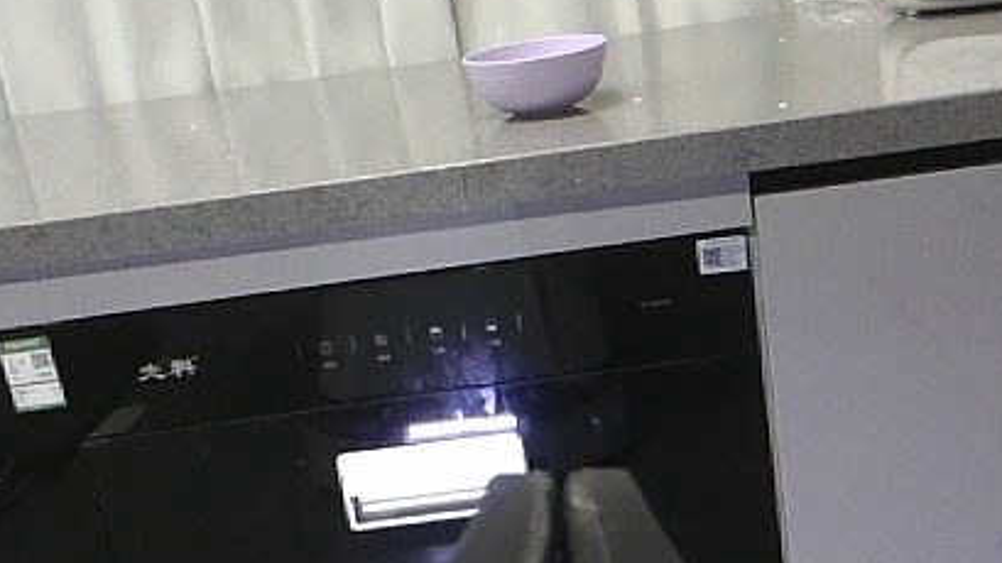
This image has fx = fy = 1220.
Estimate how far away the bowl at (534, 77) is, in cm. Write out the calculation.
Physical size ≈ 11.2 cm
Edge pixels: (476, 89), (601, 64)
Apparent size = sqrt((601 - 476)^2 + (89 - 64)^2) = 127 px
Depth = focal length * physical size / apparent size = 1220 * 11.2 / 127 = 107.6 cm
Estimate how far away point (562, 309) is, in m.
1.013
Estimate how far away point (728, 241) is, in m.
0.995
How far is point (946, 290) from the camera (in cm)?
99.8
